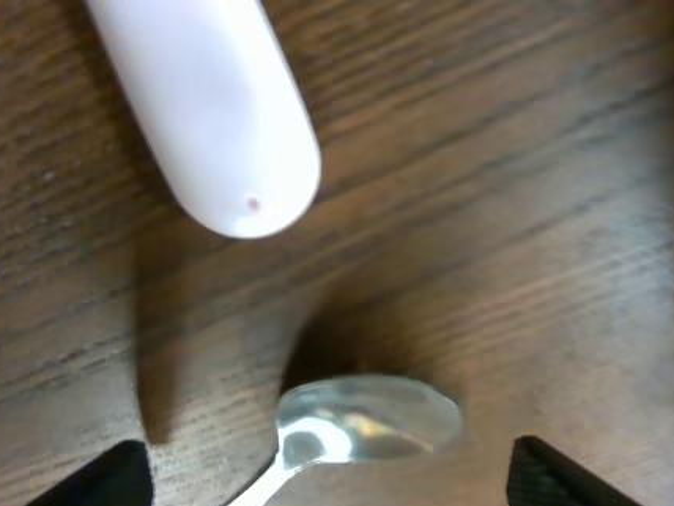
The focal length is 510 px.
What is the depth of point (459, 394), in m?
0.100
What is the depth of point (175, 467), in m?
0.104
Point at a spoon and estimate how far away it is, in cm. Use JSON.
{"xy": [358, 418], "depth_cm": 9.7}
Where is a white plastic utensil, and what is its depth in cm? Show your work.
Pixel: (194, 48)
Edges: (144, 132), (288, 70)
Size in pixels = √((288 - 144)² + (132 - 70)²) = 157 px
True size ≈ 2.2 cm
Distance from the camera = focal length × true size / size in pixels = 510 × 2.2 / 157 = 7.1 cm
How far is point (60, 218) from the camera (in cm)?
8.0
